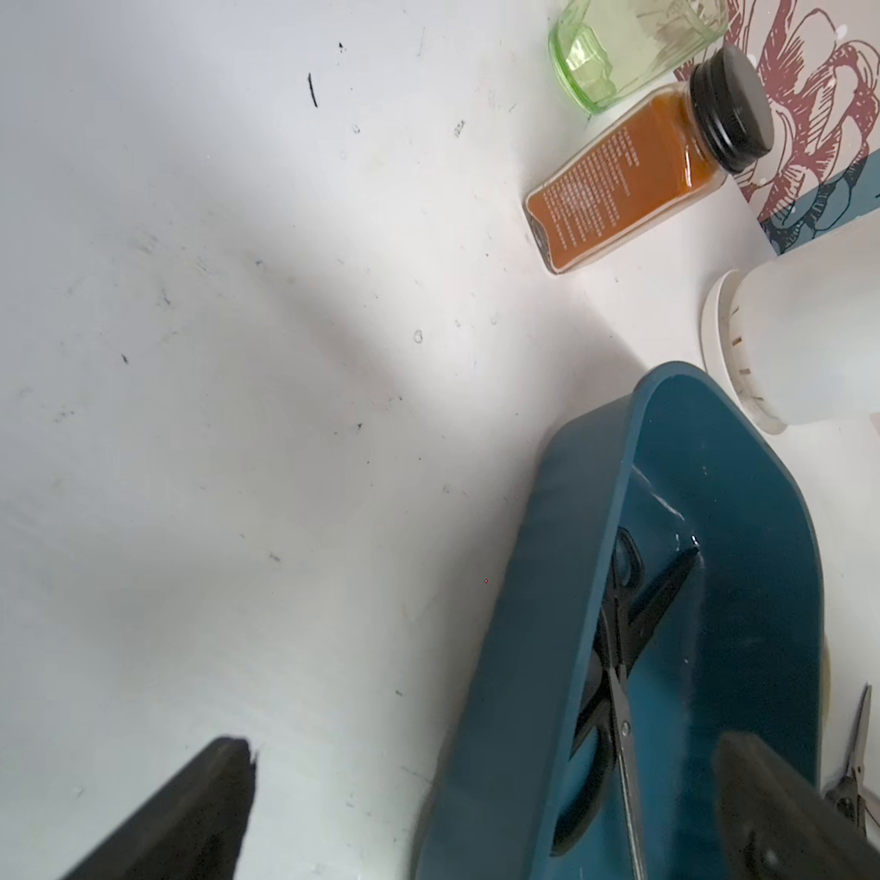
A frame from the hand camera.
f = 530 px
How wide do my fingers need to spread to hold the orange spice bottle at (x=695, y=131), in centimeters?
4.4 cm.
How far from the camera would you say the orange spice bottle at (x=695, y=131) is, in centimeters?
21.1 cm.
